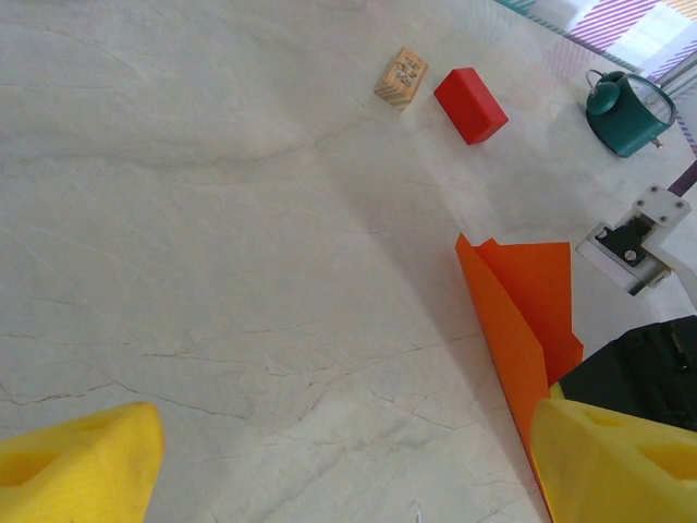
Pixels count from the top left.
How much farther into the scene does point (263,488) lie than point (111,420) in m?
Roughly 0.112 m
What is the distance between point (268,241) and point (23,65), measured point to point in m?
Roughly 0.157 m
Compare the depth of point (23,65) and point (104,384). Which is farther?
Point (23,65)
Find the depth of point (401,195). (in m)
Roughly 0.313 m
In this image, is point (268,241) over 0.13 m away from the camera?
Yes
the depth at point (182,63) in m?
Roughly 0.271 m
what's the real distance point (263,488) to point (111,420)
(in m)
Roughly 0.134 m
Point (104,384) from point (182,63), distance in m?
Roughly 0.200 m
